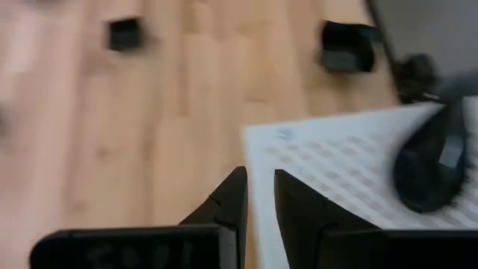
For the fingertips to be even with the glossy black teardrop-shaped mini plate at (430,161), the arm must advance 1.9 in.
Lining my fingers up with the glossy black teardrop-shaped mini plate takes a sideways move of 4.6 in to the right.
